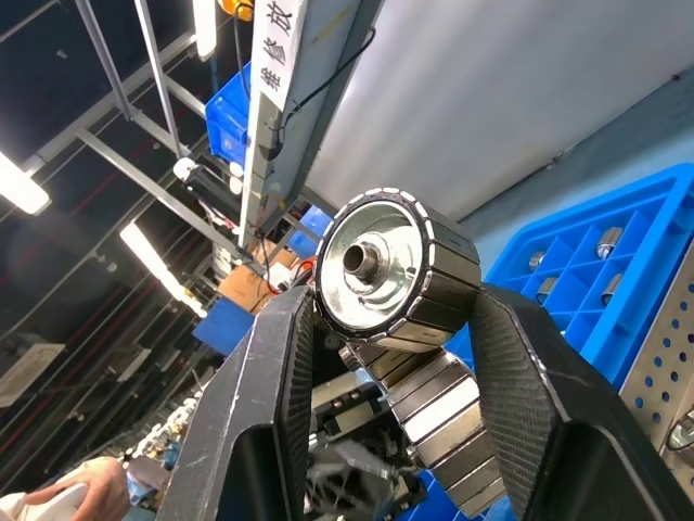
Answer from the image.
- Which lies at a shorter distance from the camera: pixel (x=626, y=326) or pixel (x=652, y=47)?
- Pixel (x=626, y=326) is nearer the lens.
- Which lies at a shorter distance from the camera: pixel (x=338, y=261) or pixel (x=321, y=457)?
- Pixel (x=338, y=261) is nearer the lens.
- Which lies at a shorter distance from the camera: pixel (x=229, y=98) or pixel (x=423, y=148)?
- Pixel (x=229, y=98) is nearer the lens.
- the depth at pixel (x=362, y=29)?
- 0.656 meters from the camera.
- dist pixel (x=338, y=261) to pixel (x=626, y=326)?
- Approximately 0.249 meters.
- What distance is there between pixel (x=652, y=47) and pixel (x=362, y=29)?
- Best guess: 0.399 meters.
